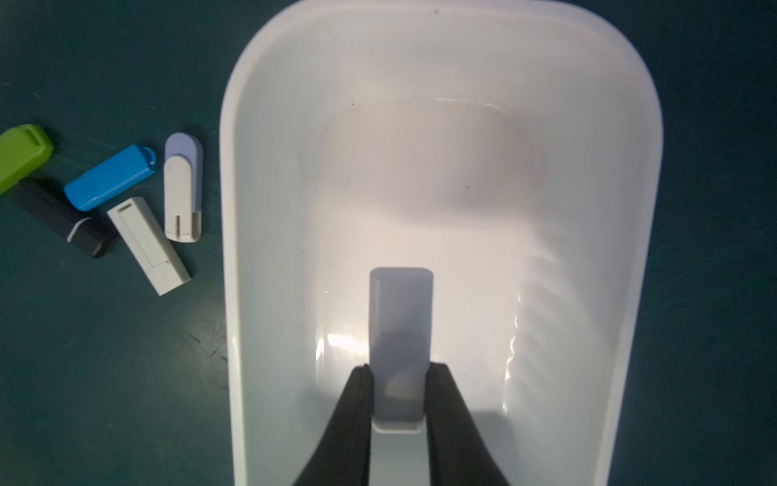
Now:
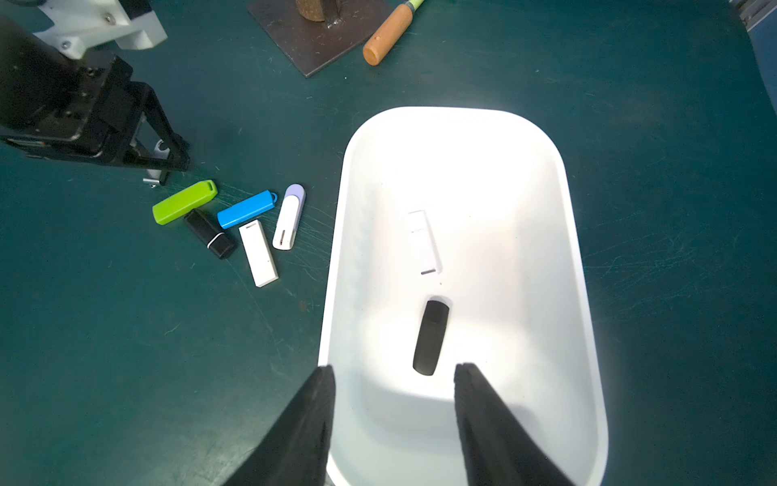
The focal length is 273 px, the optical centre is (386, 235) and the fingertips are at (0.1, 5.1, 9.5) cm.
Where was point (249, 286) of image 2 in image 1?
[149, 294]
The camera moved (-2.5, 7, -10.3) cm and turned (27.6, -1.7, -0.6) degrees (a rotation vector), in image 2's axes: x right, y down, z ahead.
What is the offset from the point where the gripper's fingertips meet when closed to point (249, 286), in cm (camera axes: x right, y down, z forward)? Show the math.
In image 1: (149, 294)
Lens distortion: small
With the camera's turn undone = (149, 294) rotated by (-27.6, 1.7, 0.6) degrees = (102, 454)
Parallax in y = 454 - 286 = 168 px
Pixels from centre = 454 - 235 = 219 px
Depth = (focal length * move down - pixels from centre * move ahead) / parallax = (273 * 7 - 219 * (-10.3)) / 168 = (1911 - (-2255.7)) / 168 = 4166.7 / 168 = 24.8 cm
Right of the camera ≈ -12.5 cm
Down from the camera ≈ 4.4 cm
From the fingertips = (right, down, depth) - fingertips = (-12.5, 4.4, 24.8) - (0.1, 5.1, 9.5) = (-12.6, -0.7, 15.3) cm
Between the fingers? no
